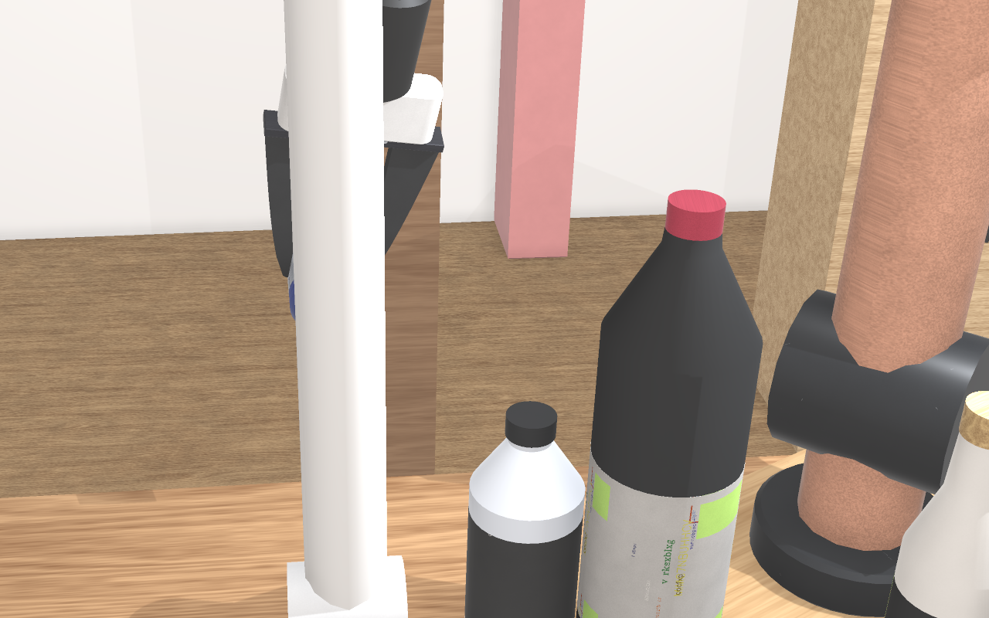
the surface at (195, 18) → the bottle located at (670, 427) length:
2.737 meters.
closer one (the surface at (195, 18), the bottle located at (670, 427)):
The bottle located at (670, 427).
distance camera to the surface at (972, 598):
0.689 meters.
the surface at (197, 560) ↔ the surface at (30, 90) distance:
2.583 meters.
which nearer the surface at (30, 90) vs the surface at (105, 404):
The surface at (105, 404).
